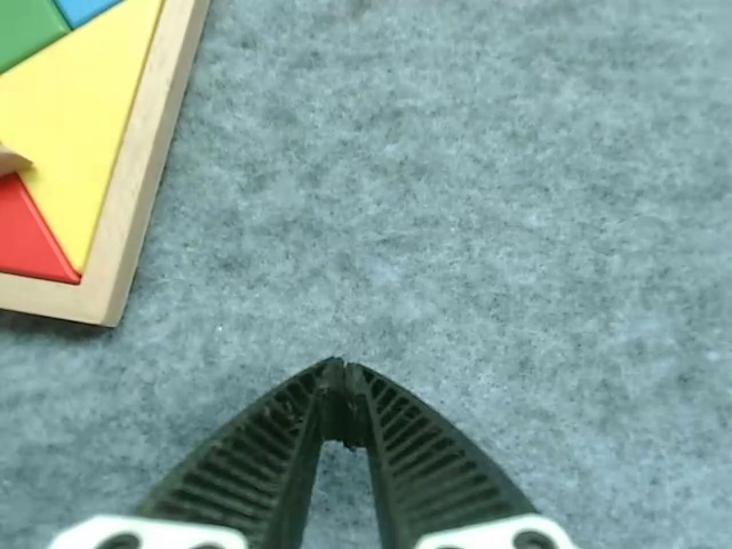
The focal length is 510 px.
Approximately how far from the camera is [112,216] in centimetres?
14.4

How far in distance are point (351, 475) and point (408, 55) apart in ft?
0.407

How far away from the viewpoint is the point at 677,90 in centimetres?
15.4

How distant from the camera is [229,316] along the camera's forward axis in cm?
14.5

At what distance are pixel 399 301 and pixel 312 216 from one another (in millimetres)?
36

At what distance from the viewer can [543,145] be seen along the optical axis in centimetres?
15.2

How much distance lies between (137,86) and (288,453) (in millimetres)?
119

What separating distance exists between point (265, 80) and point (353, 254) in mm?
63

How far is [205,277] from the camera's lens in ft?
0.486

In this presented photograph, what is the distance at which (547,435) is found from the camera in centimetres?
13.6

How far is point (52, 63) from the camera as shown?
0.154 m

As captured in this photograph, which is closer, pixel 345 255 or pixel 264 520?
pixel 264 520

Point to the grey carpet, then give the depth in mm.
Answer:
(515,172), 151 mm

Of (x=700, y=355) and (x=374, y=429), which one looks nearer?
(x=374, y=429)

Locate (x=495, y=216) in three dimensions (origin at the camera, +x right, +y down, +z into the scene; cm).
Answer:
(3.4, -1.7, 14.9)

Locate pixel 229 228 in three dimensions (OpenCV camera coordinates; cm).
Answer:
(-4.4, -1.4, 15.1)

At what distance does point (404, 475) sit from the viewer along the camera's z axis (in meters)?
0.088
